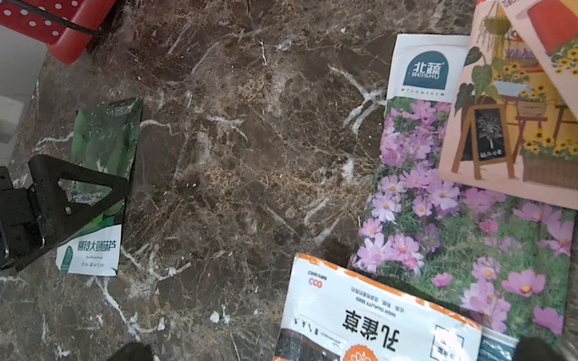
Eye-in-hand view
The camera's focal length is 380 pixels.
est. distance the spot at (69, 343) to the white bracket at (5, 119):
21.3 cm.
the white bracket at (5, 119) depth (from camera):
34.9 cm.
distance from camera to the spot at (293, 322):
23.6 cm.
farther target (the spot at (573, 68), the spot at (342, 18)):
The spot at (342, 18).
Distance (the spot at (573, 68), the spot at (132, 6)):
47.8 cm.
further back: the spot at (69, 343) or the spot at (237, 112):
The spot at (69, 343).
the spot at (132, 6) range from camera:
47.4 cm.
